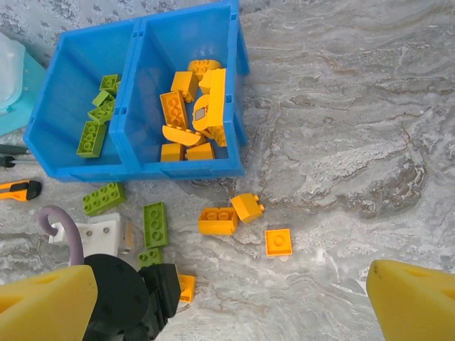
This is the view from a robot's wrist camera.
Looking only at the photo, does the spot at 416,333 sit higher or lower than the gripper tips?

lower

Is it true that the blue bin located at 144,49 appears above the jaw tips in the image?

yes

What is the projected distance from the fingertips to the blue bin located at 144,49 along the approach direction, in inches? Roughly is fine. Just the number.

15

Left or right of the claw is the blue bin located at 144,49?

left

